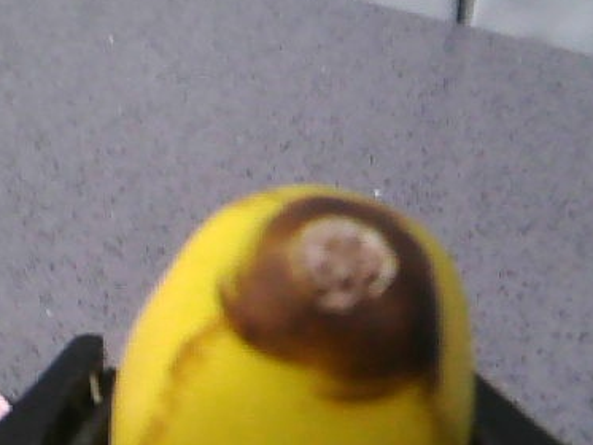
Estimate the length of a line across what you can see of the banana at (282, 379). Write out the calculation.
True size: about 3.6 cm
Edges: (116, 379), (472, 379)
Apparent size = 472 - 116 = 356 px
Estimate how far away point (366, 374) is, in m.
0.069
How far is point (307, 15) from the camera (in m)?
0.599
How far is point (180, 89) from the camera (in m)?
0.533
